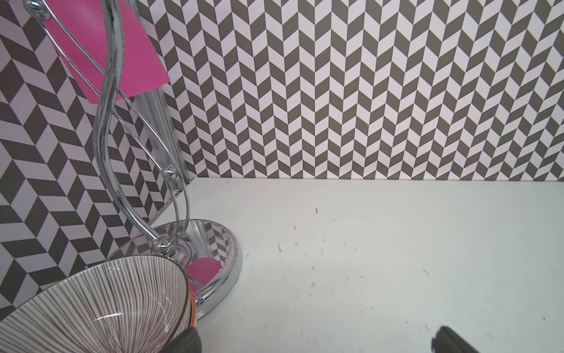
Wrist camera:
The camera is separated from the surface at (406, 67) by 41 cm.
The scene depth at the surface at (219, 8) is 43 cm.
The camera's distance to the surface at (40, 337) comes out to 20 cm.
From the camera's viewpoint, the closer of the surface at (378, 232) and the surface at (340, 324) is the surface at (340, 324).
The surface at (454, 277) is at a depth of 26 cm.
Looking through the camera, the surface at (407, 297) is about 24 cm away.
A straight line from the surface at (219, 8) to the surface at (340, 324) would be 48 cm long.
